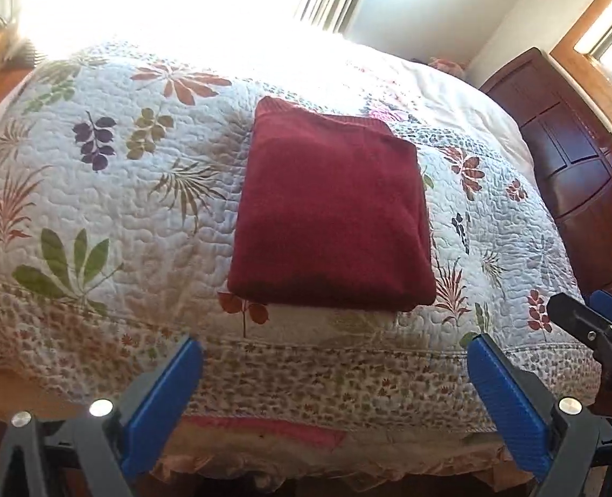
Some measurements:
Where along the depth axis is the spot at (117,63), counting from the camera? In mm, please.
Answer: 445 millimeters
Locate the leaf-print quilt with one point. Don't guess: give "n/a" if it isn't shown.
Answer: (92,200)
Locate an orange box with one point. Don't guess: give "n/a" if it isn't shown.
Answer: n/a
